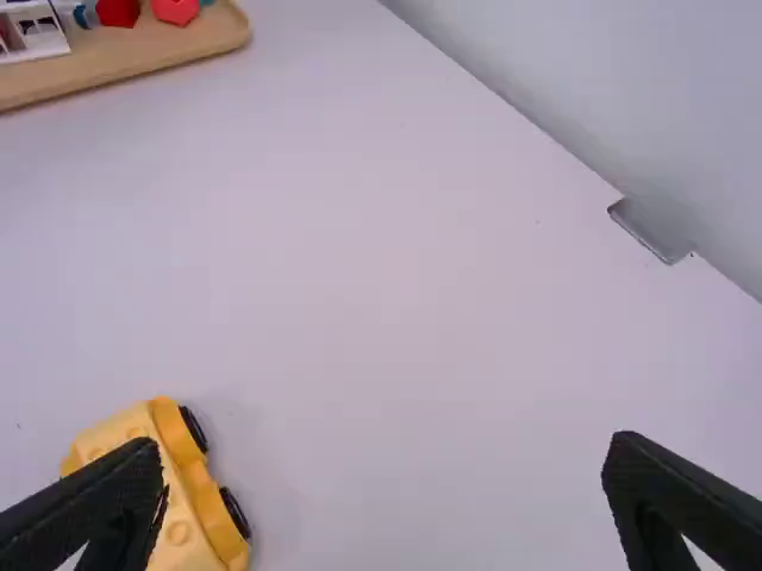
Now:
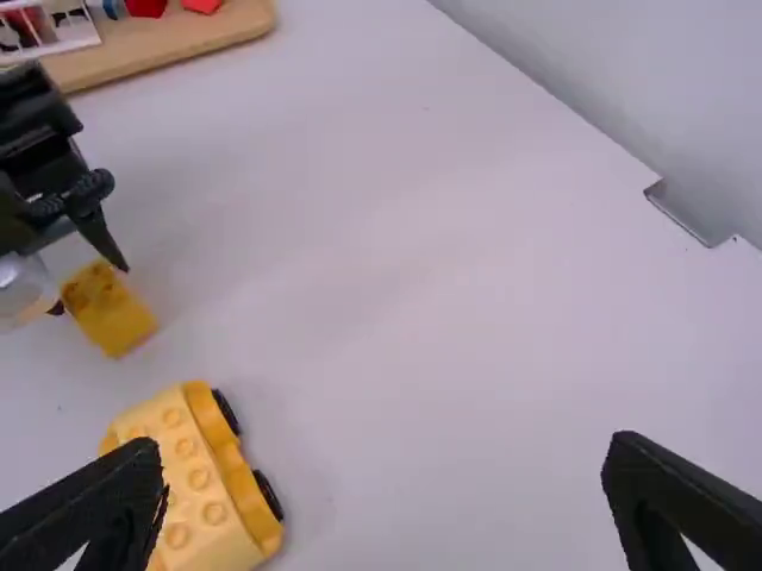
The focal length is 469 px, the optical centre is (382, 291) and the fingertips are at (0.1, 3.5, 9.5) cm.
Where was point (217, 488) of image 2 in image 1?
[182, 507]
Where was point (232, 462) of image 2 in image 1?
[199, 480]
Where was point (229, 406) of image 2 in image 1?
[197, 423]
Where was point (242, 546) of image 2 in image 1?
[208, 565]
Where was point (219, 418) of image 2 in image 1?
[186, 435]
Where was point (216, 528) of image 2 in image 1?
[181, 548]
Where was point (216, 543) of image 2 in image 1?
[180, 563]
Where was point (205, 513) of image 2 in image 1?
[170, 533]
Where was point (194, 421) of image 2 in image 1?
[160, 439]
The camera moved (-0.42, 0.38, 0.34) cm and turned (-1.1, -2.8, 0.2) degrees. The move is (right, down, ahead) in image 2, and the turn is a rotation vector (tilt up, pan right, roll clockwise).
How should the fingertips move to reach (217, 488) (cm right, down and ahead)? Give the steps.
In image 1: (182, 507)
Lens distortion: small
Without the rotation = (182, 507) rotated by (1.1, 2.8, -0.2) degrees = (211, 493)
Disparity in x = 211 - 217 = -6 px, too small to triangulate
Estimated depth ≈ 20.3 cm
Right of the camera ≈ -7.2 cm
Down from the camera ≈ 8.7 cm
From the fingertips = (right, down, depth) - fingertips = (-7.2, 8.7, 20.3) - (0.1, 3.5, 9.5) = (-7.3, 5.2, 10.8) cm
Between the fingers? no
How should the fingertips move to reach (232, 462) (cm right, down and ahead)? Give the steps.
In image 1: (199, 480)
Lens distortion: small
Without the rotation = (199, 480) rotated by (1.1, 2.8, -0.2) degrees = (227, 467)
Disparity in x = 227 - 232 = -5 px, too small to triangulate
Estimated depth ≈ 22.3 cm
Right of the camera = (x - centre x) · depth / focal length = (232 - 382) · 22.3 / 469 = -7.1 cm
Down from the camera = (y - centre y) · depth / focal length = (462 - 291) · 22.3 / 469 = 8.1 cm
From the fingertips = (right, down, depth) - fingertips = (-7.1, 8.1, 22.3) - (0.1, 3.5, 9.5) = (-7.2, 4.6, 12.8) cm
Between the fingers? no
